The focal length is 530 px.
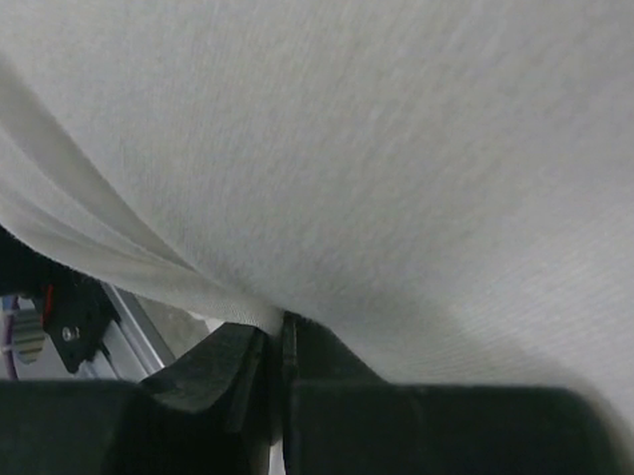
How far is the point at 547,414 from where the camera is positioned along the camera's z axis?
33mm

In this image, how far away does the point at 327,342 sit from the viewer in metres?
0.10

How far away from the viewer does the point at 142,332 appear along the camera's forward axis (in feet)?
1.10

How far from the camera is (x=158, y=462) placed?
42 mm

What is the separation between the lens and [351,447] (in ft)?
0.10

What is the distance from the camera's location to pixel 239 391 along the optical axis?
7.5 cm

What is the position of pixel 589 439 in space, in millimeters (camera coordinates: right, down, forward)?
(17, 12, 32)

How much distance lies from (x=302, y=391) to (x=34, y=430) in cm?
1.7

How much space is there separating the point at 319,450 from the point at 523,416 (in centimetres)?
1.3

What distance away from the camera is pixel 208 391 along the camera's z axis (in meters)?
0.07

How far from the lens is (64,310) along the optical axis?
0.39 metres

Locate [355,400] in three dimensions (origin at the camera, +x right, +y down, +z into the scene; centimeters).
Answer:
(0.2, 1.0, 3.3)

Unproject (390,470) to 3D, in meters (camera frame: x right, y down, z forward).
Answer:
(0.004, 0.014, 0.031)

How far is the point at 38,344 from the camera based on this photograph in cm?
42.8

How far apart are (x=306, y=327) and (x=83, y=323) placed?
0.32 m
